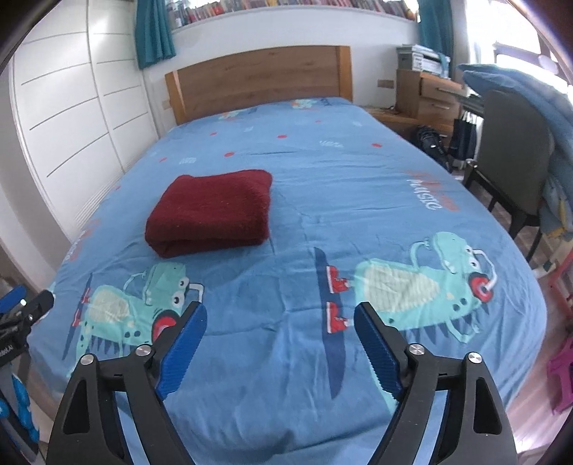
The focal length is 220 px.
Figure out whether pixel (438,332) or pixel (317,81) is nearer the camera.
Pixel (438,332).
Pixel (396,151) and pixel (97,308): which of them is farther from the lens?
Pixel (396,151).
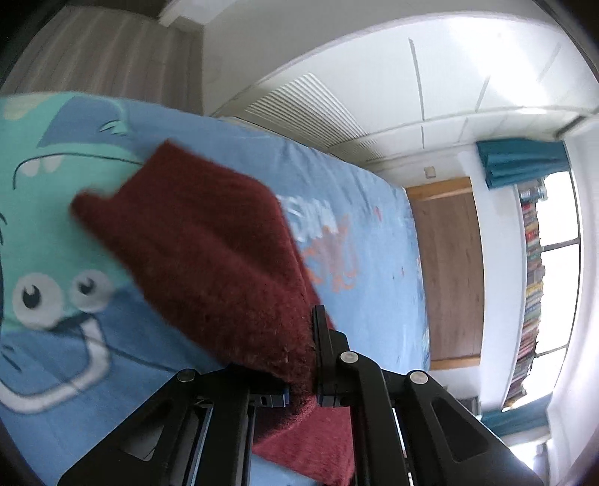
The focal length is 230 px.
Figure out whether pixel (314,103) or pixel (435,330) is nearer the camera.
Pixel (314,103).
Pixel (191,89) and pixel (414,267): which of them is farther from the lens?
Pixel (414,267).
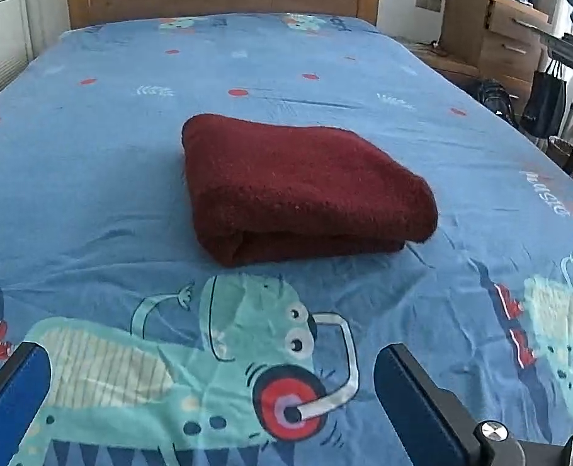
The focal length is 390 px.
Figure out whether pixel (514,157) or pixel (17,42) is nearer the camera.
Pixel (514,157).
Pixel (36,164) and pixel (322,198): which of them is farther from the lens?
Pixel (36,164).
